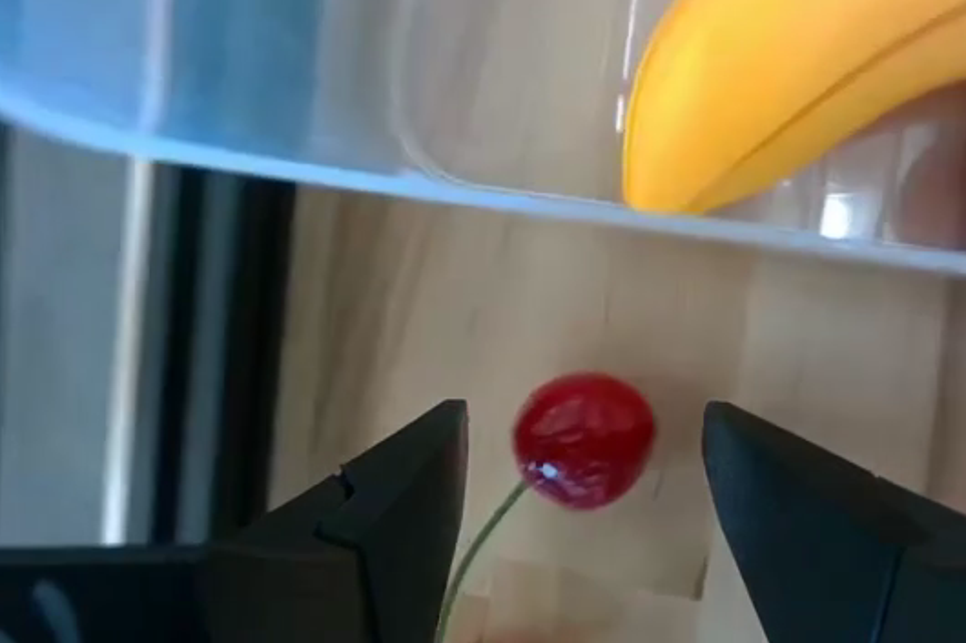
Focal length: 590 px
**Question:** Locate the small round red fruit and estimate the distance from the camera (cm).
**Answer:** <582, 438>, 10.1 cm

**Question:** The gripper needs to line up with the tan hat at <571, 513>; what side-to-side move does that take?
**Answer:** I don't see the tan hat anywhere in the frame.

